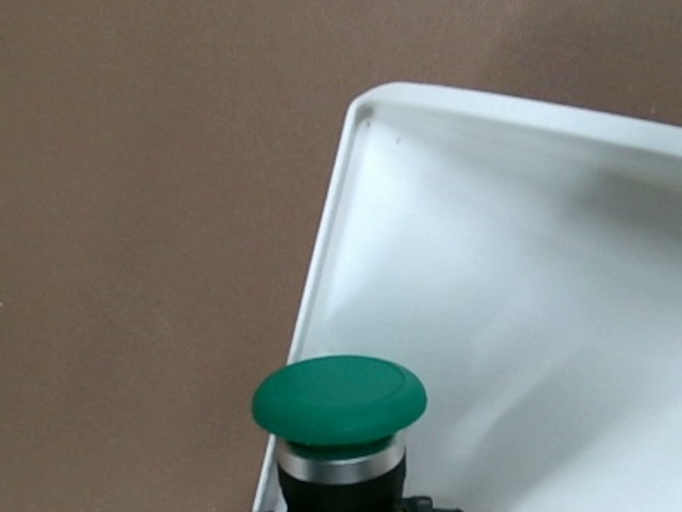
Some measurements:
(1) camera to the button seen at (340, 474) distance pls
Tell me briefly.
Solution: Roughly 5.3 in from the viewpoint.
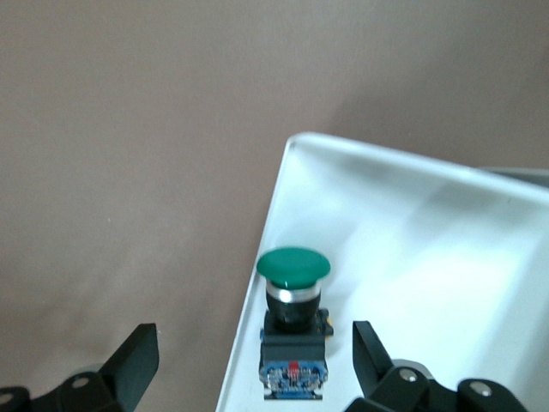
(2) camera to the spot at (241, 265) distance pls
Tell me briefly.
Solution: Roughly 11.2 in from the viewpoint.
